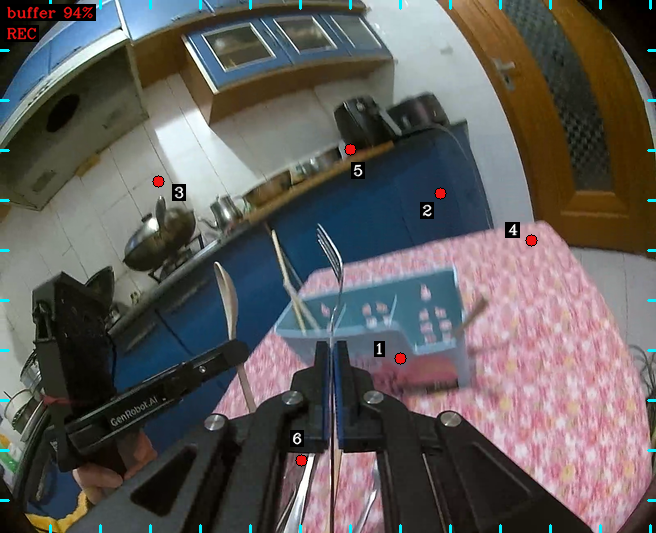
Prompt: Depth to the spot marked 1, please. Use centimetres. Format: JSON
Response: {"answer_cm": 21.6}

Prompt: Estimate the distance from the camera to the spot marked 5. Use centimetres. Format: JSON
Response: {"answer_cm": 115.4}

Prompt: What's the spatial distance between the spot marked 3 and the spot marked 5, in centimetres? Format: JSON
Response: {"answer_cm": 95.3}

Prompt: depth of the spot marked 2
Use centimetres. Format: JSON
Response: {"answer_cm": 101.2}

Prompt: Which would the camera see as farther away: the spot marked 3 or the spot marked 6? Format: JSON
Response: {"answer": "spot marked 3"}

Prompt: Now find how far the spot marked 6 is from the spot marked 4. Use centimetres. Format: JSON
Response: {"answer_cm": 48.3}

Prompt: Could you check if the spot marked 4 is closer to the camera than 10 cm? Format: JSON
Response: {"answer": false}

